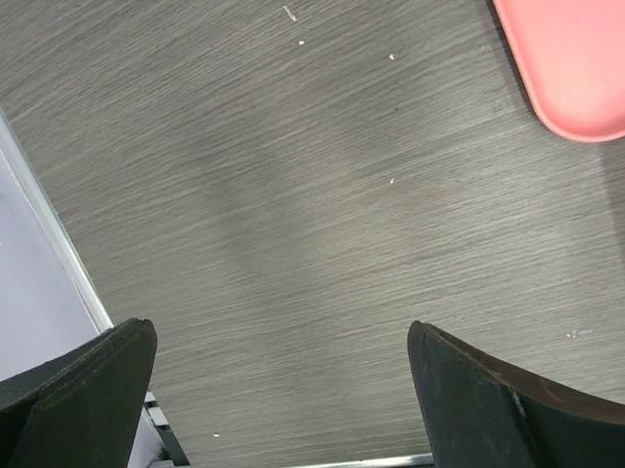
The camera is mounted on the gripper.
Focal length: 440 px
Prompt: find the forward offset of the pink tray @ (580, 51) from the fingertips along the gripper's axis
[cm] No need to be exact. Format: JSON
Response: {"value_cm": 15}

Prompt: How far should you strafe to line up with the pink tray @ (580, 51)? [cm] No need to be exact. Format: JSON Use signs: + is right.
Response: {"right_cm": 16}

